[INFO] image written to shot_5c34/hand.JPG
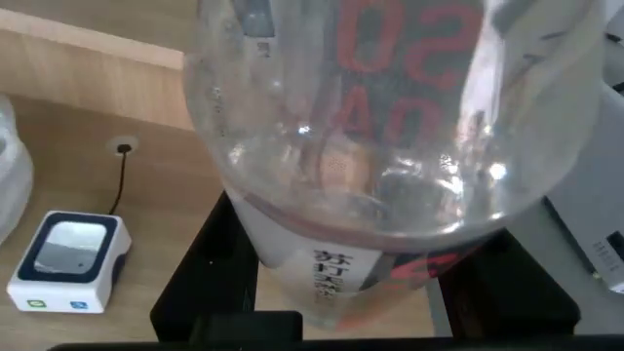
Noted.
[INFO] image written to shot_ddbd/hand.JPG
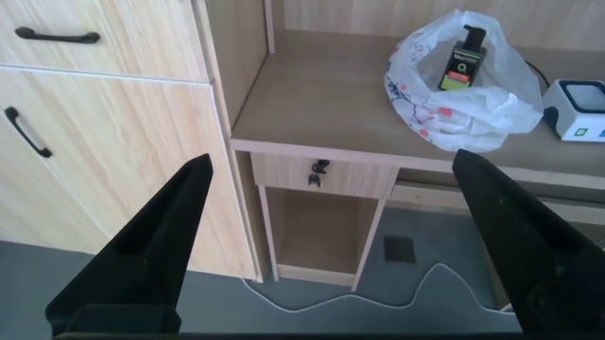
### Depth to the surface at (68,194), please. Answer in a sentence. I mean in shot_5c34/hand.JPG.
Relative to the camera, the surface at (68,194) sits at a depth of 489 mm.

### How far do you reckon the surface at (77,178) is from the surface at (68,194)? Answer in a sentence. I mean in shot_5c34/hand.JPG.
The actual distance between the surface at (77,178) and the surface at (68,194) is close to 32 mm.

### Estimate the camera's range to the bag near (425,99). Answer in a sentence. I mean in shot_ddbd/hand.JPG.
The z-distance from the camera to the bag near (425,99) is 512 mm.

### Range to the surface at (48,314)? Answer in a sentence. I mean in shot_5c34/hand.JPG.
Along the camera's viewing axis, the surface at (48,314) is 386 mm out.

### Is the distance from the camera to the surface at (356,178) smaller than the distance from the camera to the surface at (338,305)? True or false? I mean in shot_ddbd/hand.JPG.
True.

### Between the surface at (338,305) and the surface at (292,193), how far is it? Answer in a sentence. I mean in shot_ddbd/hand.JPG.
Going straight from the surface at (292,193) to the surface at (338,305) covers 399 mm.

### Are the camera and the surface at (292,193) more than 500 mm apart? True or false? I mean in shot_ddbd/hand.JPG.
True.

